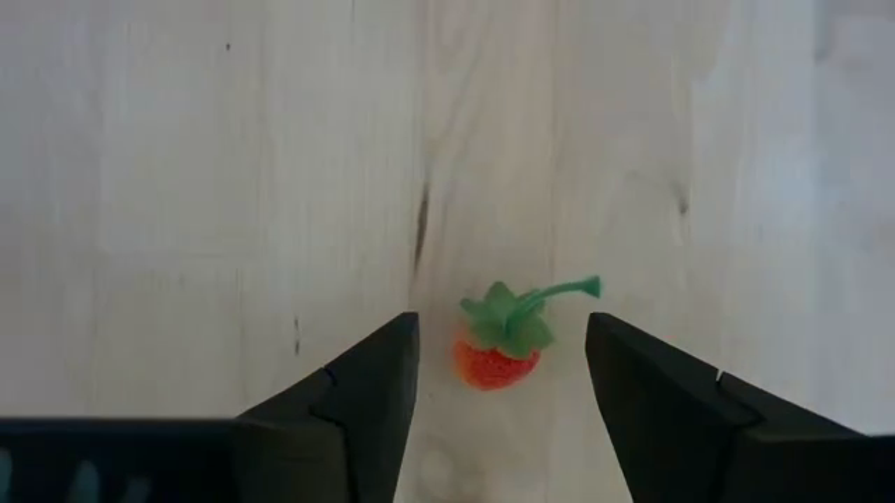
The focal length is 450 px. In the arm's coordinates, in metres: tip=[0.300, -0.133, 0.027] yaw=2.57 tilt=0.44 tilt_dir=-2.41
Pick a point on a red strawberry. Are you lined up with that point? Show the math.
Red strawberry: at (498, 347)
Where the gripper would land: (471, 325)
Error right in the picture ~ 0.008 m
Error up in the picture ~ -0.007 m
Picture right, in the arm's axes = (cos(yaw), sin(yaw)) = (cos(2.57), sin(2.57)) = (-0.841, 0.541)
Picture up, in the arm's axes = (-sin(yaw), cos(yaw)) = (-0.541, -0.841)
Move = error right * picture right + error up * picture up = 0.008 * (-0.841, 0.541) + (-0.007) * (-0.541, -0.841) = (-0.003, 0.010) m
Target = tip + move = (0.300, -0.133) + (-0.003, 0.010) = (0.297, -0.123) m
Distance to move = sqrt((-0.003)**2 + 0.010**2) = 0.010 m
Lined up (within 0.02 m)? 0.010 < 0.02, so yes
